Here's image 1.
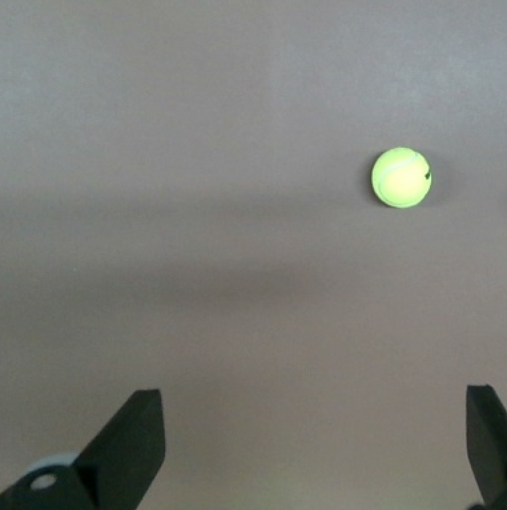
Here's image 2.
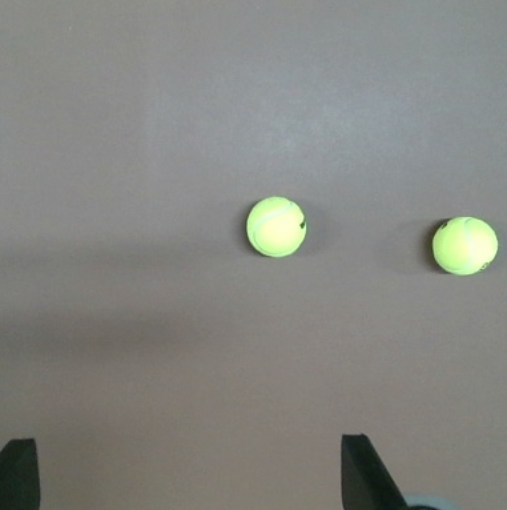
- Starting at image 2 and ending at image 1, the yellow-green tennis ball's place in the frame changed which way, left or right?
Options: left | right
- right
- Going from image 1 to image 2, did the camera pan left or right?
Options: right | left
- right
